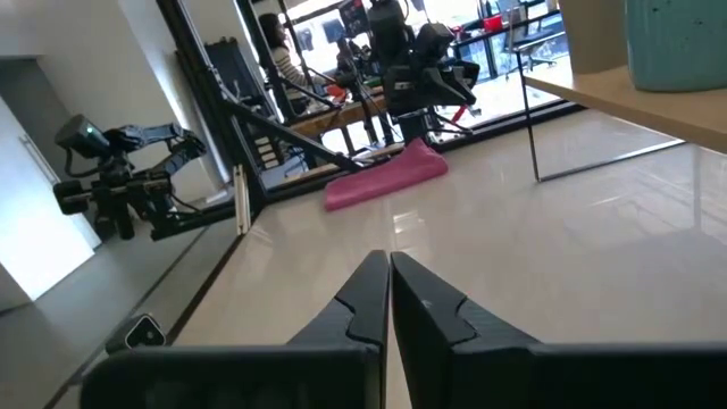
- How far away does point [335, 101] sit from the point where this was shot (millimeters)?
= 1852
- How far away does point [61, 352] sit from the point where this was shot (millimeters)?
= 2349
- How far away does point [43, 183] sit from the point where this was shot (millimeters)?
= 3733
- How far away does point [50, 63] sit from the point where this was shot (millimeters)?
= 3667
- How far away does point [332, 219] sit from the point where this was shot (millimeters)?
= 625
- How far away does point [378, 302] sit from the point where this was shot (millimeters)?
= 72
